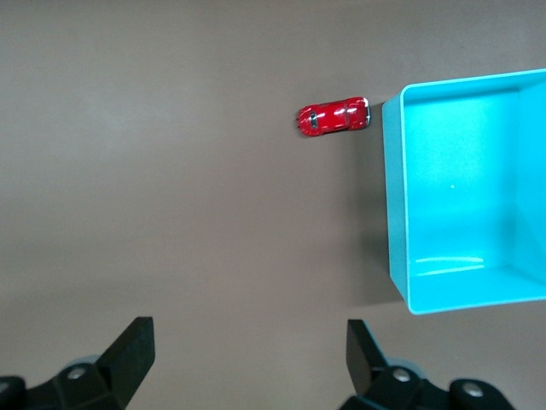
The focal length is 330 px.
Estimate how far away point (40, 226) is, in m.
0.505
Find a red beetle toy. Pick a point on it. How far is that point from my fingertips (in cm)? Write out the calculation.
Where the fingertips would meet: pixel (253, 326), depth ≈ 16.4 cm
Red beetle toy: pixel (332, 117), depth ≈ 47.7 cm
Ahead = object depth - fingertip depth = 47.7 - 16.4 = 31.3 cm
Right of the fingertips ≈ 9.3 cm
Down from the fingertips ≈ -18.8 cm
Distance = sqrt(ahead^2 + right^2 + down^2) = sqrt(31.3^2 + 9.3^2 + (-18.8)^2) = 37.7 cm
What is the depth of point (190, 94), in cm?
47.0
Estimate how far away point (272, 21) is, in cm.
45.8
